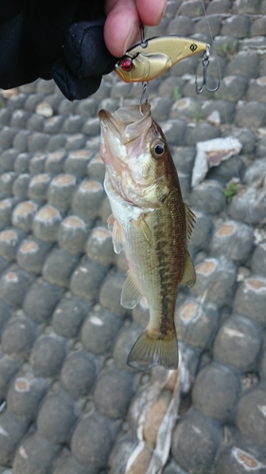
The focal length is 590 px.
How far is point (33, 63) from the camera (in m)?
0.453
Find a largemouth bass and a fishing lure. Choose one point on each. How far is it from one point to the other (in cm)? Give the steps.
Largemouth bass: at (148, 227), depth ~ 39.4 cm
Fishing lure: at (160, 59), depth ~ 38.2 cm
Offset in the image plane ~ 10.9 cm
Depth offset = 39.4 - 38.2 = 1.2 cm
Distance = sqrt(offset in the image plane**2 + depth offset**2) = sqrt(10.9**2 + 1.2**2) = 11.0 cm
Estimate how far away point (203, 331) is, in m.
0.565
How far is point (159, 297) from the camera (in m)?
0.419
